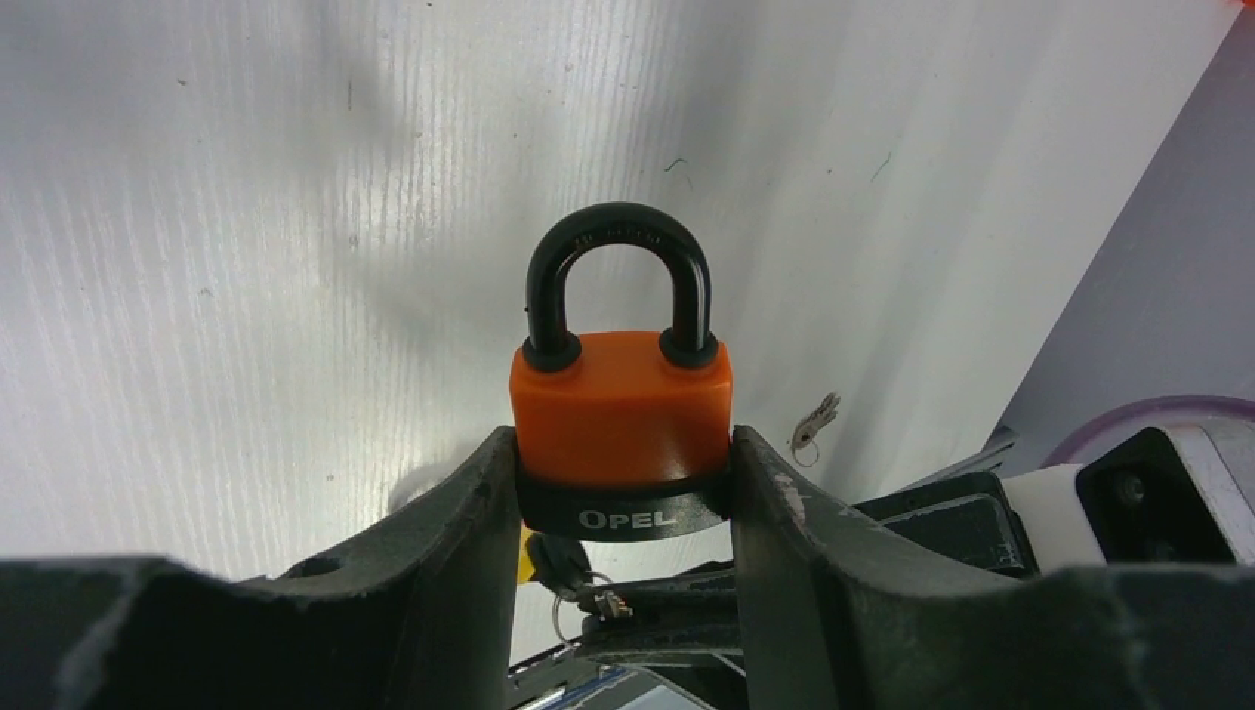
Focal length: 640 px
> Locate the orange padlock in 3D relative to the camera. Output x, y, z in mm, where the axes are x right, y up, z backward.
(-3, -7, -115)
> Measured from the camera, what are the coordinates of the black shackle along x right, y up, z backward? Please use mm.
(-3, 21, -100)
